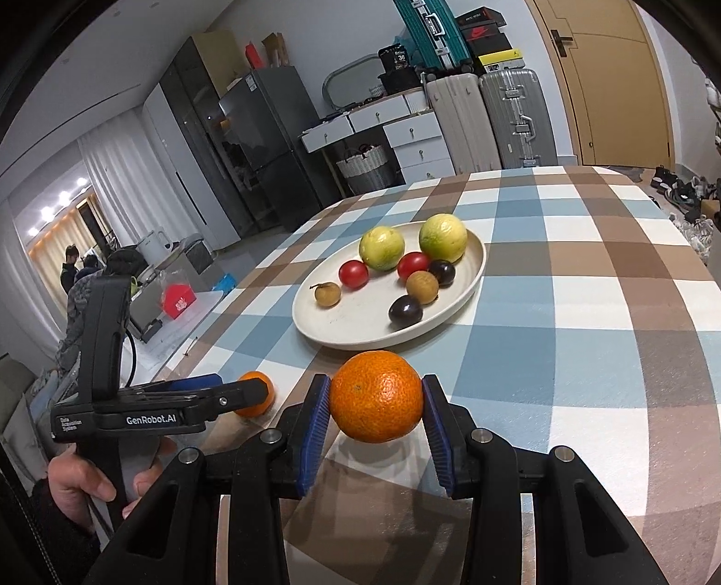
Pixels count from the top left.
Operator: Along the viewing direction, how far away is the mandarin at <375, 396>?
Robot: About 10.2 centimeters.
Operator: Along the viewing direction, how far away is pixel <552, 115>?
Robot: About 135.1 centimeters.
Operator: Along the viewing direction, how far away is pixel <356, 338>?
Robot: About 24.4 centimeters.
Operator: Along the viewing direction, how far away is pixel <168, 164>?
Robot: About 260.7 centimeters.
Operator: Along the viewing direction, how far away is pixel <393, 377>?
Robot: About 10.6 centimeters.
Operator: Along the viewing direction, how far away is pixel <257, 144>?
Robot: About 198.9 centimeters.
